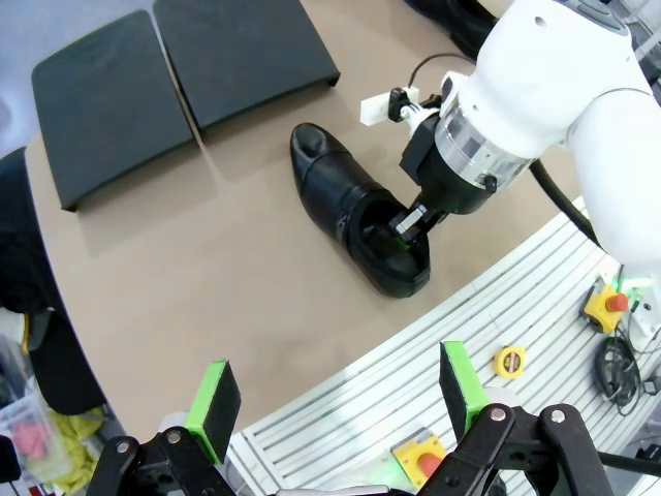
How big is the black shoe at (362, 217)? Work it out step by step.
True span ~ 25.9 cm
Edges: (291, 141), (424, 284)
Apparent span = sqrt((424 - 291)**2 + (284 - 141)**2) = 195 px
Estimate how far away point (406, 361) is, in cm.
62.7
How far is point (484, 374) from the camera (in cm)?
63.4
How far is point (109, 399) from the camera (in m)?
0.432
